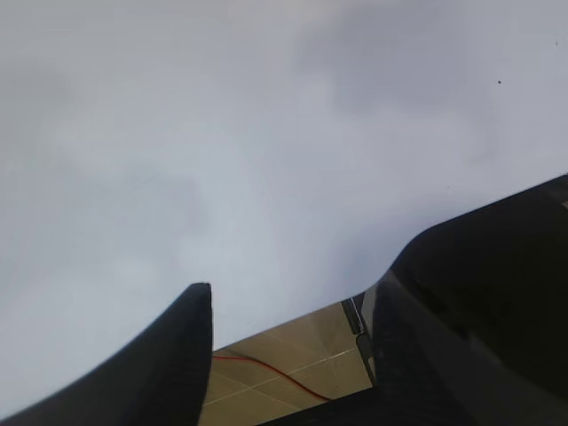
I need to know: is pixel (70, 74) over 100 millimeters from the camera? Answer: Yes.
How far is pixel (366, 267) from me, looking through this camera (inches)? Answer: 11.4 inches.
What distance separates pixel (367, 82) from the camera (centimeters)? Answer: 28.0 centimeters.
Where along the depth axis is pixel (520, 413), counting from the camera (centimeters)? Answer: 6.3 centimeters.
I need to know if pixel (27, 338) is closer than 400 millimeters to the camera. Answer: Yes.
